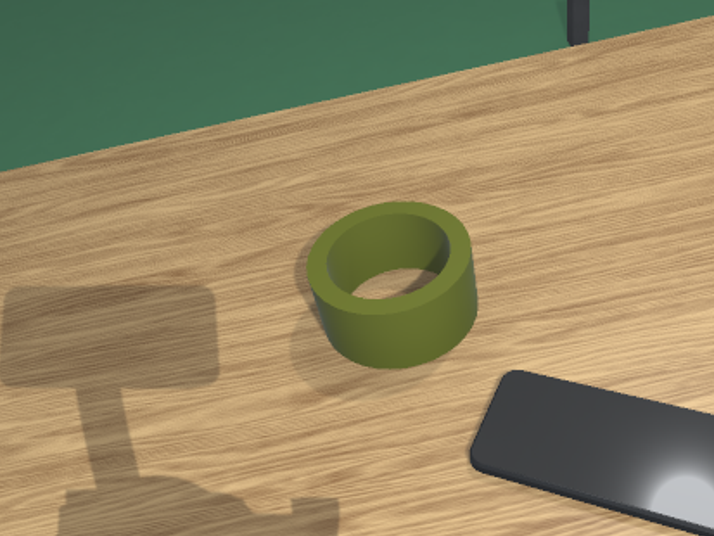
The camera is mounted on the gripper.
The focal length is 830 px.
- estimated 3D distance, the point at 113,476 to the phone seen at 626,455: 28.7 cm.
- the phone seen at 626,455 distance from lens: 41.6 cm.
- Euclidean the point at 208,363–the point at 614,402: 25.1 cm.
- less depth (the point at 427,495 vs the point at 208,363): The point at 427,495.
- viewer distance to the point at 194,320: 56.5 cm.
- the point at 113,476 camera range: 48.1 cm.
- the point at 125,71 to the point at 614,402 depth separation: 209.1 cm.
- the point at 607,429 observed depth: 42.9 cm.
